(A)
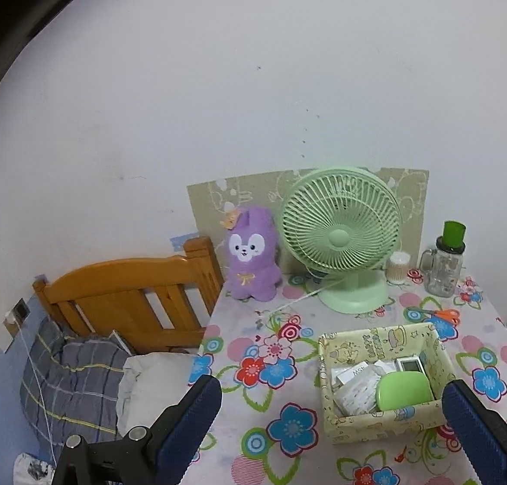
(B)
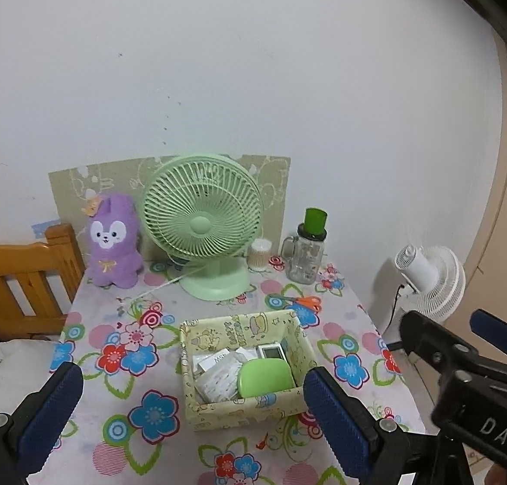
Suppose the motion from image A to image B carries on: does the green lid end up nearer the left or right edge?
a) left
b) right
a)
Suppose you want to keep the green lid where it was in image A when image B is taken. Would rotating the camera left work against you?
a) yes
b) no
b)
